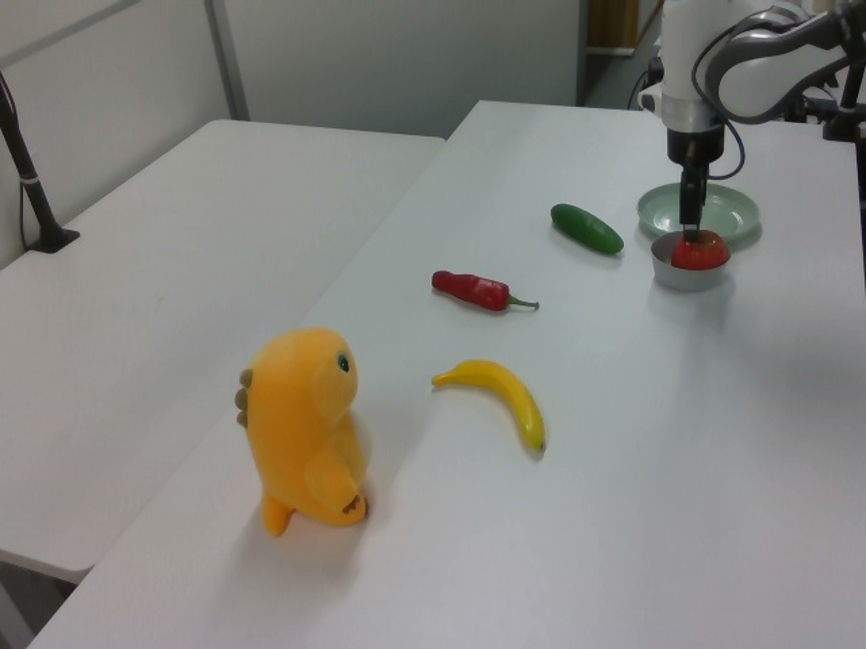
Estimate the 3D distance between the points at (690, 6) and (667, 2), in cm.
3.8
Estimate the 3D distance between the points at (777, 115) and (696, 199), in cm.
18.8
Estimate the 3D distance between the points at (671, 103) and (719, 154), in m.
0.108
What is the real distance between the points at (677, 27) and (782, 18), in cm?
11.9
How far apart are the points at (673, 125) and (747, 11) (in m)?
0.166
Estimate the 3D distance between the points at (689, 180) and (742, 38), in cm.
22.9
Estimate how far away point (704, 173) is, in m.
1.150
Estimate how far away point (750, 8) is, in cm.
98.1
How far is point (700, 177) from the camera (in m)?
1.134
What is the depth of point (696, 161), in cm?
111.9
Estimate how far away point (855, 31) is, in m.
0.860
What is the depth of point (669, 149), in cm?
113.8
